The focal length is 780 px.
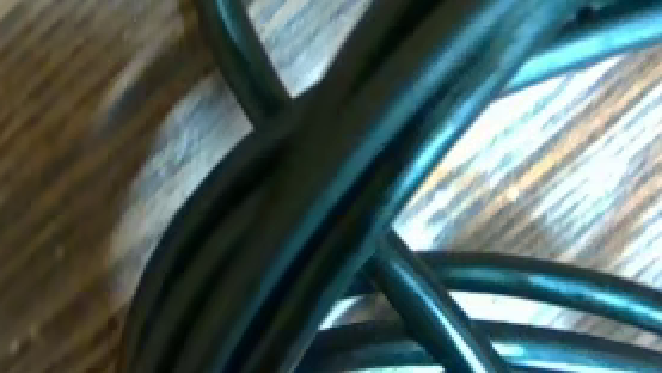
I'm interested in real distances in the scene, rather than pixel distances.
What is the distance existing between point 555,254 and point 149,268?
5.5 cm

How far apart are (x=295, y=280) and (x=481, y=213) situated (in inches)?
1.50

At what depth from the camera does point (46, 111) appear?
3.25 inches

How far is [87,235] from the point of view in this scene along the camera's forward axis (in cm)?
8.8

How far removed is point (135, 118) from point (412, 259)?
34 mm

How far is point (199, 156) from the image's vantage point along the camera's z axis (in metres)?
0.090

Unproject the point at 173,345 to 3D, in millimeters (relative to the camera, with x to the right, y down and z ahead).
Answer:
(-16, 17, 79)

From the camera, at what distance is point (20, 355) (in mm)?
90

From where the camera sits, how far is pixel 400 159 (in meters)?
0.073

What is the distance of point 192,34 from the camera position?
86 mm

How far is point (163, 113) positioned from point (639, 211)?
0.215ft

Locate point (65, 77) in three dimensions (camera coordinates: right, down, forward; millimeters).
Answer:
(-29, -12, 82)

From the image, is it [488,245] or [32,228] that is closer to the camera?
[32,228]

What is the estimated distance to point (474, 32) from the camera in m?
0.072

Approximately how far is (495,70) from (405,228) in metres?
0.033

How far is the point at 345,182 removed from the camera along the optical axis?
73 millimetres

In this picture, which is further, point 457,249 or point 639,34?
point 457,249

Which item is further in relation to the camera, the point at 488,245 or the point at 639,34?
the point at 488,245

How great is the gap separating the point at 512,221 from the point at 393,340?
24 millimetres

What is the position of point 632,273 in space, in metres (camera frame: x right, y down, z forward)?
(0.040, 0.012, 0.115)

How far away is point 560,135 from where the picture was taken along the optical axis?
10.5 cm
